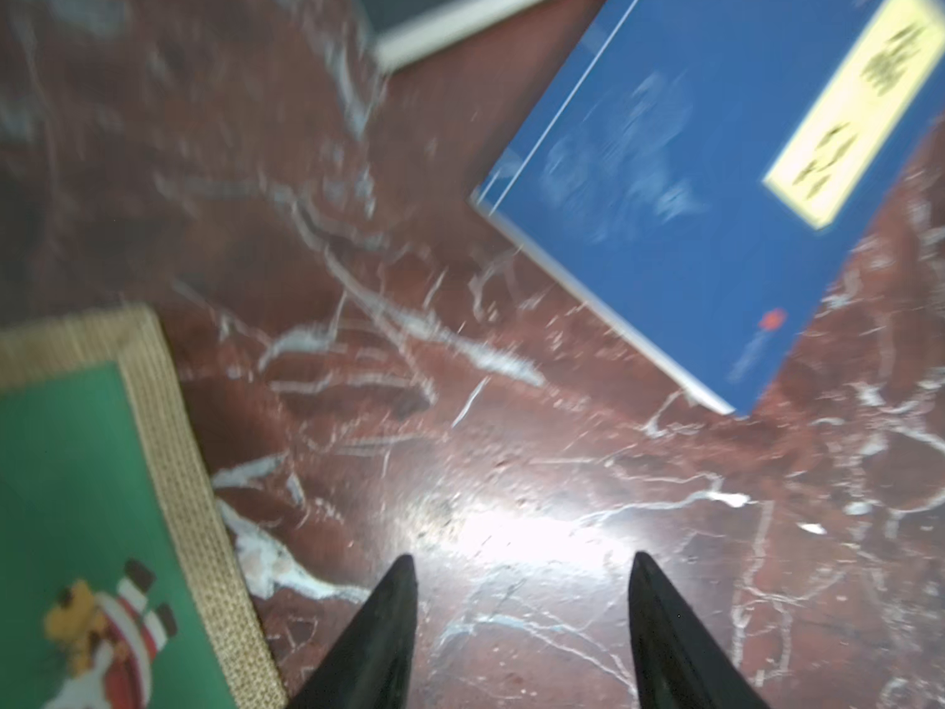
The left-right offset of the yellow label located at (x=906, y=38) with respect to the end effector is 16 cm to the right.
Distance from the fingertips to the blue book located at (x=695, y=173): 14 cm.
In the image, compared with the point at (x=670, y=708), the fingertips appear higher.
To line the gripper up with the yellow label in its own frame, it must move 11 cm up.
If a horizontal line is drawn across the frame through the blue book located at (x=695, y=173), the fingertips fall below it.
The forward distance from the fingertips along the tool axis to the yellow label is 14 cm.
